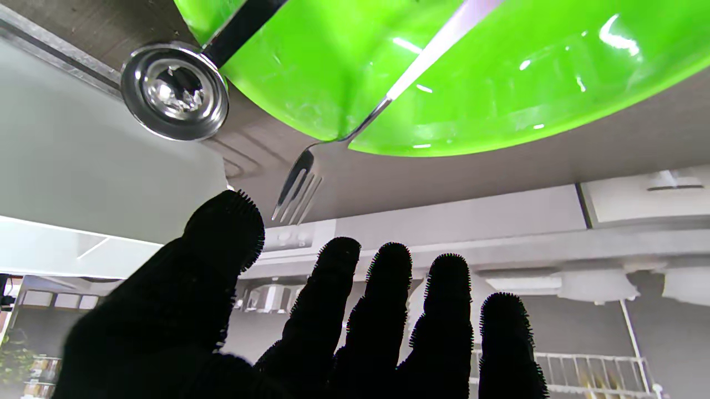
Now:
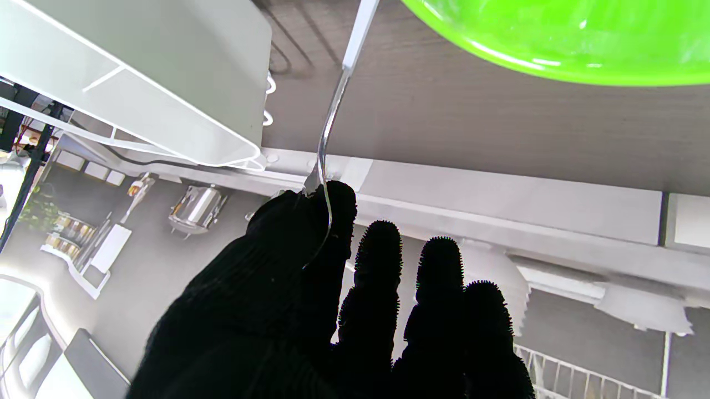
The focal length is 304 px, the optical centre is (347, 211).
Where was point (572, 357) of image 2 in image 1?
[557, 347]
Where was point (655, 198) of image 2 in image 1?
[570, 191]
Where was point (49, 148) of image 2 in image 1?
[8, 290]
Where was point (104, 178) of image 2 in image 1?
[76, 306]
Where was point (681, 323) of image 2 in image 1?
[629, 288]
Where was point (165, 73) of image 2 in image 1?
[148, 232]
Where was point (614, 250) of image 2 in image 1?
[556, 242]
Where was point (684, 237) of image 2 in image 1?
[604, 216]
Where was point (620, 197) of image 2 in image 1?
[545, 196]
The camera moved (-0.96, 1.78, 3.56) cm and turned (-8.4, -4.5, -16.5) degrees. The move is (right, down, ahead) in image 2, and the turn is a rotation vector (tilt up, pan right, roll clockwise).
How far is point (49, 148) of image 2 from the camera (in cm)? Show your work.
Match in image 1: (8, 290)
Lens distortion: too large to triangulate
Estimated depth ≈ 149.8 cm
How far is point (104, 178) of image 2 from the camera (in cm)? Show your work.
Match in image 1: (76, 306)
Lens distortion: small
Corrected for the turn = (76, 306) rotated by (8.4, 4.5, 16.5) degrees = (111, 185)
Shift in x = 111 - 104 = 7 px, too small to triangulate
Estimated depth ≈ 84.7 cm
